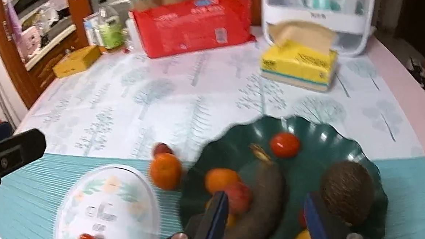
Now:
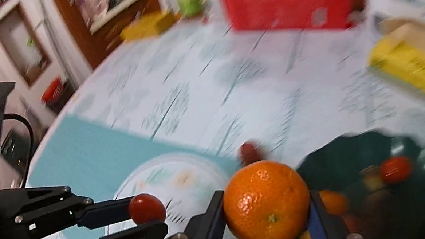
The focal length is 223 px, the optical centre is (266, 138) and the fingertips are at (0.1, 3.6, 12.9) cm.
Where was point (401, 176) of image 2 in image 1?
[292, 149]
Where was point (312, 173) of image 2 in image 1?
[211, 159]
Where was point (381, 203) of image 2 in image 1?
[273, 173]
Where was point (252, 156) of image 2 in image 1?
[161, 155]
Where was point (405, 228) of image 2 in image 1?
[301, 191]
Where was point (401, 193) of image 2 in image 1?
[295, 163]
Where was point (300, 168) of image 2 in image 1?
[201, 157]
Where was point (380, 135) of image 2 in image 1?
[270, 118]
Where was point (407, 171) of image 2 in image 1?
[297, 144]
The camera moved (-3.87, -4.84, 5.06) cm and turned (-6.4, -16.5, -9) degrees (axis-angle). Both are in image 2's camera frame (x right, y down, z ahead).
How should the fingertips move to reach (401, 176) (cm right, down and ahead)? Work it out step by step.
Match in image 1: (292, 149)
Lens distortion: too large to triangulate
Depth ~ 20.9 cm
Right of the camera ~ 14.9 cm
Down from the camera ~ 4.2 cm
Offset = (right, down, depth) - fingertips = (14.9, 4.2, 20.9) - (0.1, 3.6, 12.9) = (14.8, 0.6, 8.0) cm
Is that point where the fingertips would close? no
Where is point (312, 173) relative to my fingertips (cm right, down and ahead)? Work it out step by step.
Match in image 1: (211, 159)
Lens distortion: small
Without the rotation = (211, 159) rotated by (6.4, 16.5, 9) degrees = (276, 130)
Shift in y = 130 - 173 = -43 px
Pixels from centre = 130 - 138 = -8 px
Depth = (focal length * move down - pixels from centre * move ahead) / shift = (223 * (-4.84) - (-8) * 5.06) / (-43) = (-1079.32 - (-40.48)) / (-43) = -1038.84 / (-43) = 24.2 cm
Right of the camera = (x - centre x) * depth / focal length = (312 - 266) * 24.2 / 223 = 5.0 cm
Down from the camera = (y - centre y) * depth / focal length = (173 - 138) * 24.2 / 223 = 3.8 cm
Offset = (right, down, depth) - fingertips = (5.0, 3.8, 24.2) - (0.1, 3.6, 12.9) = (4.9, 0.2, 11.3) cm
Is that point where the fingertips would close? no
